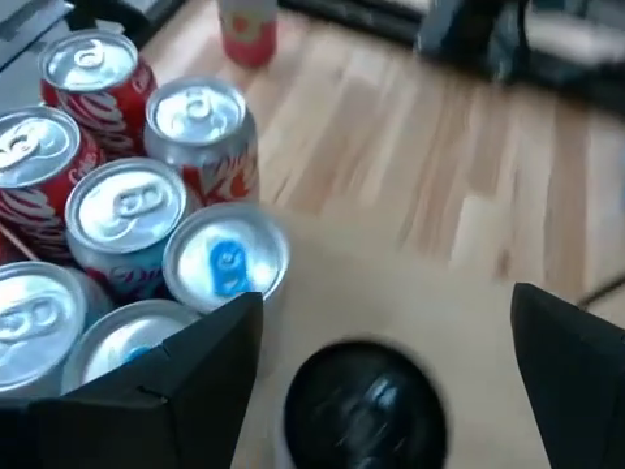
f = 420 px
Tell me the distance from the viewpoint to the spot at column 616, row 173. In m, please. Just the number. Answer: 0.473
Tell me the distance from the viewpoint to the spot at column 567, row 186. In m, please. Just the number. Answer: 0.457
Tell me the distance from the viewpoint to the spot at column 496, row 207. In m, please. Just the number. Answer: 0.434
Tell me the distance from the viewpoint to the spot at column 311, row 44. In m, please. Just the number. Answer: 0.546
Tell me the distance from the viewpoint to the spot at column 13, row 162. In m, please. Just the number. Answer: 0.212
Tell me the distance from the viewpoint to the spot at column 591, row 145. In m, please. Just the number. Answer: 0.495
